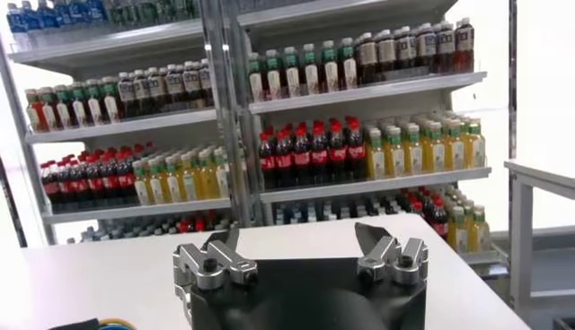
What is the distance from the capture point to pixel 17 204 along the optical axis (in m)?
2.093

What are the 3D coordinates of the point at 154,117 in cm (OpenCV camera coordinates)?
(-54.7, -20.7, 119.4)

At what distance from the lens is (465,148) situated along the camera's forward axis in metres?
1.107

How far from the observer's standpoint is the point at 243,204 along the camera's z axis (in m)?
1.101

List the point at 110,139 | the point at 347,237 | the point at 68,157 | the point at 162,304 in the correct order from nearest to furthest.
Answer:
the point at 162,304, the point at 347,237, the point at 68,157, the point at 110,139

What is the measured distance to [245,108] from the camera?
1.135 metres

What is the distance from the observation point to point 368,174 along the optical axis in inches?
46.69

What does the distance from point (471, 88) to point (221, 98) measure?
46.34 inches

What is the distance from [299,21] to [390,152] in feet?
2.129

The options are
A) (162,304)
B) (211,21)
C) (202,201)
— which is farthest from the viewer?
(202,201)

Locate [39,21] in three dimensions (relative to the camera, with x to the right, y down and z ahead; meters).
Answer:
(-1.054, -0.614, 1.240)

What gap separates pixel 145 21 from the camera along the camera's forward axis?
1.199 meters

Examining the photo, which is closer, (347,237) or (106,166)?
(347,237)

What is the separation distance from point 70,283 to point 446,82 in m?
1.220

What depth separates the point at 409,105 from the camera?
143.8 centimetres

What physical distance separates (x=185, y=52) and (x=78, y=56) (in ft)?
1.479

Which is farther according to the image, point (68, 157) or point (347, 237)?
point (68, 157)

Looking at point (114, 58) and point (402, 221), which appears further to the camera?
point (114, 58)

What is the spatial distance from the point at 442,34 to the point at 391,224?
84.9 centimetres

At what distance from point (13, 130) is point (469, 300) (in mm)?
2664

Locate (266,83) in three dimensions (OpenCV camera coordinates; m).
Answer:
(-0.097, -0.337, 1.186)

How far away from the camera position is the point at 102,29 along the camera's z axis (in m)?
1.225

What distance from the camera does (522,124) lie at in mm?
1512
